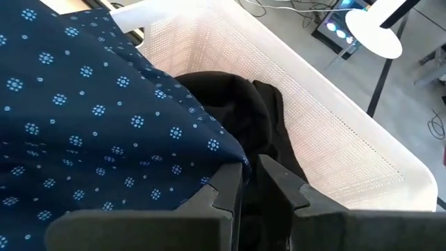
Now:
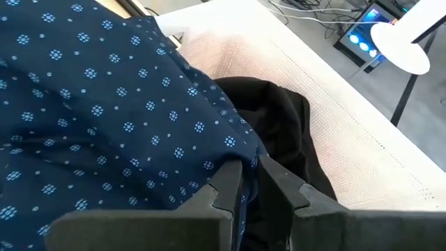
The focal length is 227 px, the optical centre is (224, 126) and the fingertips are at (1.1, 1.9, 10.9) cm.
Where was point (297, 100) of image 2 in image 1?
[267, 93]
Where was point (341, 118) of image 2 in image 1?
[315, 108]
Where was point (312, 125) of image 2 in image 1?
[287, 115]
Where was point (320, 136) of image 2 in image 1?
[296, 126]
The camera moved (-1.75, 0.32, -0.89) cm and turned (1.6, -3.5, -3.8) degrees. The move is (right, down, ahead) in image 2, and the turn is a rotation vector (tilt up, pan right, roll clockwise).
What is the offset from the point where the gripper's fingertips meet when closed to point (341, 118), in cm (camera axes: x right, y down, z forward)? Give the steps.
Same point in image 1: (315, 108)
Lens distortion: small
Corrected for the turn = (315, 108) rotated by (-1.6, 3.5, 3.8) degrees = (332, 121)
Disparity in x = 332 - 341 = -9 px, too small to triangulate
Estimated depth ≈ 29.9 cm
Right of the camera = (x - centre x) · depth / focal length = (341 - 224) · 29.9 / 227 = 15.4 cm
Down from the camera = (y - centre y) · depth / focal length = (118 - 126) · 29.9 / 227 = -1.1 cm
From the fingertips = (right, down, depth) - fingertips = (15.4, -1.1, 29.9) - (1.1, 1.9, 10.9) = (14.3, -3.0, 19.0) cm
Between the fingers? no
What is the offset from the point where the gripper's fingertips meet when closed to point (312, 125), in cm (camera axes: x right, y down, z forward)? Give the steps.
Same point in image 1: (287, 115)
Lens distortion: small
Corrected for the turn = (287, 115) rotated by (-1.6, 3.5, 3.8) degrees = (303, 126)
Disparity in x = 303 - 312 = -9 px, too small to triangulate
Estimated depth ≈ 33.2 cm
Right of the camera = (x - centre x) · depth / focal length = (312 - 224) · 33.2 / 227 = 12.9 cm
Down from the camera = (y - centre y) · depth / focal length = (125 - 126) · 33.2 / 227 = -0.1 cm
From the fingertips = (right, down, depth) - fingertips = (12.9, -0.1, 33.2) - (1.1, 1.9, 10.9) = (11.8, -2.0, 22.3) cm
Between the fingers? no
